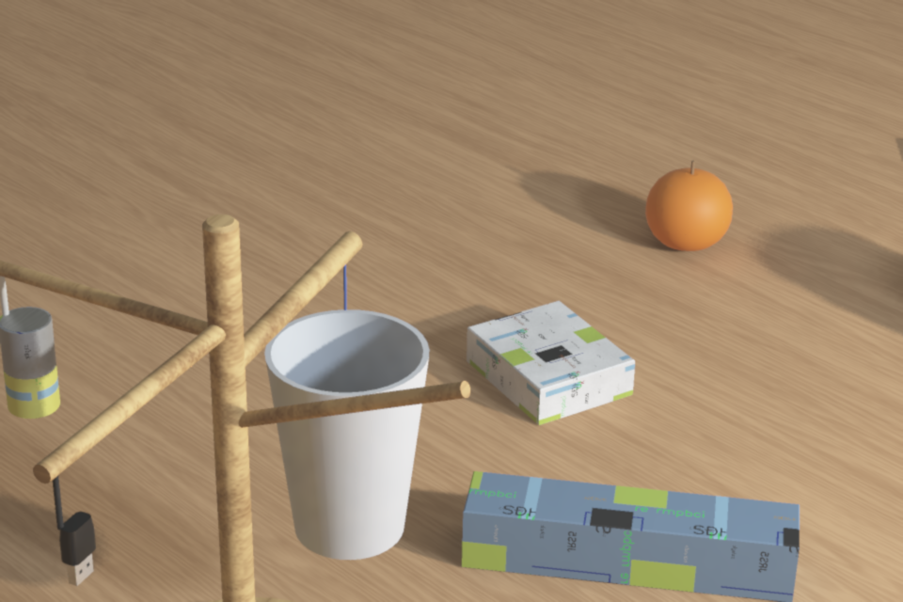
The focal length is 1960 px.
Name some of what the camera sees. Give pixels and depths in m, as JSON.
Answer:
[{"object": "battery", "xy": [29, 362], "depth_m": 0.958}, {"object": "plug", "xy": [77, 546], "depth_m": 0.816}]

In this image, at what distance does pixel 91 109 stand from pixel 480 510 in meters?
0.693

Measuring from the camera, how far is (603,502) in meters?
1.105

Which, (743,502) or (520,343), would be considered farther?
(520,343)

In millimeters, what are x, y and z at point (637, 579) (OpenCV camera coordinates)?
(104, 157, 1101)

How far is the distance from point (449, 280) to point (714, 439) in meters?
0.259

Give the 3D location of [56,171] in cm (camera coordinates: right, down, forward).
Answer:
(-31.1, -10.2, 154.4)

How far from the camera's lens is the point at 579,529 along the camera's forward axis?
1090 mm

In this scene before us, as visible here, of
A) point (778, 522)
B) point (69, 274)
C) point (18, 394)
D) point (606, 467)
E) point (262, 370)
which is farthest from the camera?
point (69, 274)

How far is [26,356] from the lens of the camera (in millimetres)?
956

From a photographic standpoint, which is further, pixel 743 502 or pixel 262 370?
pixel 262 370

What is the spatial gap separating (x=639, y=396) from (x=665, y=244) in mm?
196

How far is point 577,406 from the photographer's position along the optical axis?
4.112 ft

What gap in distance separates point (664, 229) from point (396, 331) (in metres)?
0.468

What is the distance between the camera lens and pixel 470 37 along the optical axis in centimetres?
179.7

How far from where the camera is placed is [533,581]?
1.107 metres

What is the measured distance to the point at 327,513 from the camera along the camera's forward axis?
0.982 m

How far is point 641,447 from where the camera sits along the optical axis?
4.018ft
